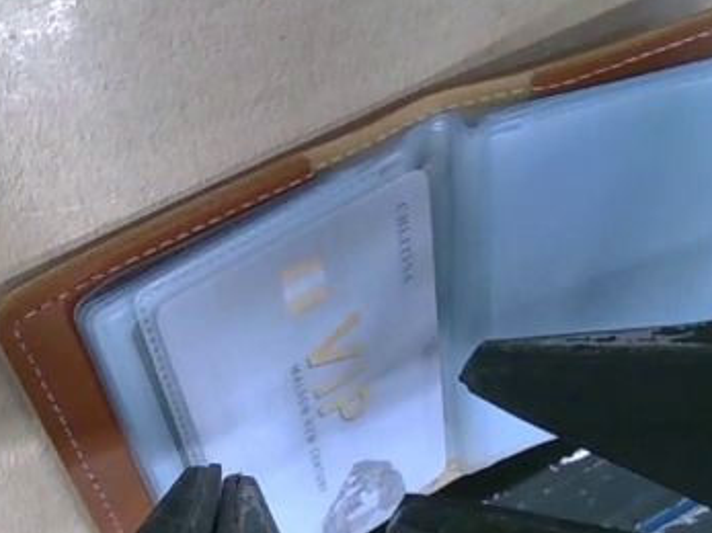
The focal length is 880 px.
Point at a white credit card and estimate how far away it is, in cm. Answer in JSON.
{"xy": [294, 341], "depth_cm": 15.9}
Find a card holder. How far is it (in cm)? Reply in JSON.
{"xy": [46, 335], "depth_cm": 13.6}
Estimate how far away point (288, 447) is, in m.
0.174
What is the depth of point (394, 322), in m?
0.169
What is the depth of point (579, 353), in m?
0.155
